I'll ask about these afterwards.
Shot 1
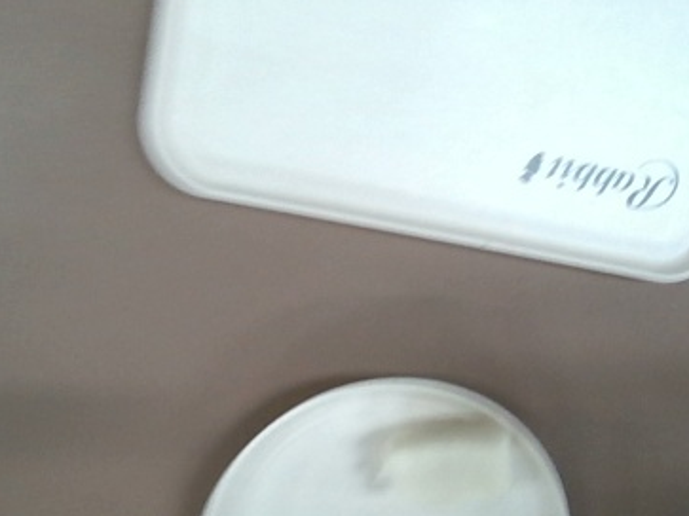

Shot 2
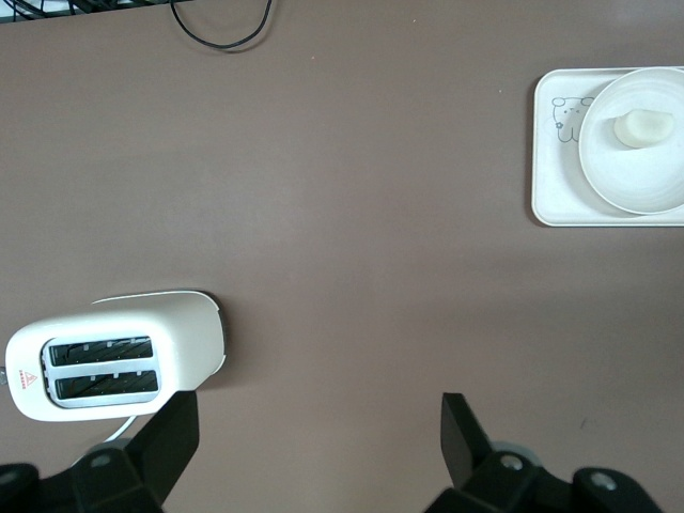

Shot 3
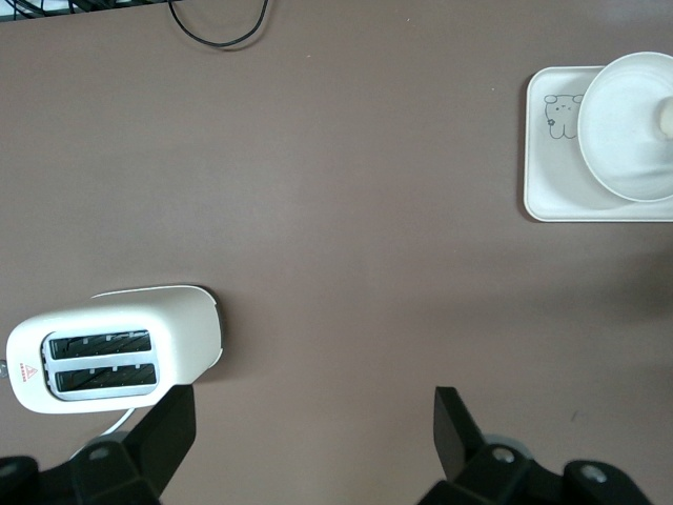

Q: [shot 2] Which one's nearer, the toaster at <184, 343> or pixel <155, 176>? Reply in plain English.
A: The toaster at <184, 343> is the nearer one.
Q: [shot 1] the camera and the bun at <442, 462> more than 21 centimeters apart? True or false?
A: true
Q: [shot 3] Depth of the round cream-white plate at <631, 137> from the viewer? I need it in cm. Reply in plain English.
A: 58.9 centimeters.
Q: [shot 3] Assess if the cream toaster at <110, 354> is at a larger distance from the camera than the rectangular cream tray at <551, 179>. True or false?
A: false
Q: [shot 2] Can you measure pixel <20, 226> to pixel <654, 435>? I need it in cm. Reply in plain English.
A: About 102.0 centimeters, straight-line.
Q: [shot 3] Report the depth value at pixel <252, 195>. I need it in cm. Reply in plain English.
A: 62.0 centimeters, roughly.
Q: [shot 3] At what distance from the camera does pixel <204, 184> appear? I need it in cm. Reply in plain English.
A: I'd say 62.2 centimeters.
